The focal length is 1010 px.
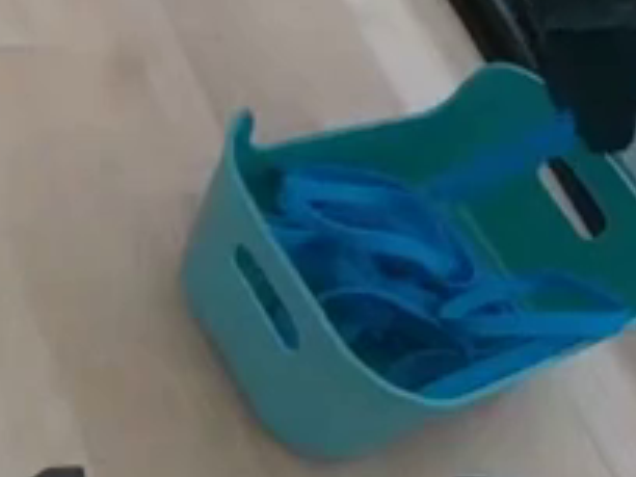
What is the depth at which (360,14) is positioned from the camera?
0.46 meters

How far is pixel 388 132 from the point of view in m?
0.36

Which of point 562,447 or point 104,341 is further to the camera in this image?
point 562,447

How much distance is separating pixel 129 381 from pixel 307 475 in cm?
6.1

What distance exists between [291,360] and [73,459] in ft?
0.21

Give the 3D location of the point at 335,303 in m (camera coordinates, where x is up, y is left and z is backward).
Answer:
(-0.020, -0.004, -0.311)

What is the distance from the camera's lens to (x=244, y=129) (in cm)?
29.0

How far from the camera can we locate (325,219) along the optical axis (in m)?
0.31

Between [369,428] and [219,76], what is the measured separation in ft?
0.55

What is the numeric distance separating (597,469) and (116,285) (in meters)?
0.18

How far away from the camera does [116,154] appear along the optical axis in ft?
1.11

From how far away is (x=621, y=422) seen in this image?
38.9 cm

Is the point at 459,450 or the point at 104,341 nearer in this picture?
the point at 104,341

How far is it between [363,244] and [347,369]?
64mm

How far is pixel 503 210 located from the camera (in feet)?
1.28

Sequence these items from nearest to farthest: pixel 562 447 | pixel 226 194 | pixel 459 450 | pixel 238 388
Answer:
pixel 226 194 → pixel 238 388 → pixel 459 450 → pixel 562 447

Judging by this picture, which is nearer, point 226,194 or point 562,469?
point 226,194

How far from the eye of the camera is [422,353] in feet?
1.05

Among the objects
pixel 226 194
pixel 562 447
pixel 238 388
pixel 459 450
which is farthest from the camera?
pixel 562 447

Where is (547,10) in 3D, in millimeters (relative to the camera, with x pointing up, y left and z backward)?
(55, -55, -264)

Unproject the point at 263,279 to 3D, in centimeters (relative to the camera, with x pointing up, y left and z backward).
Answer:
(-1.2, 1.6, -28.1)

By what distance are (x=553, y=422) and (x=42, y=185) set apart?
19.8cm

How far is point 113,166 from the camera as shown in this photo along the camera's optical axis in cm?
33.5
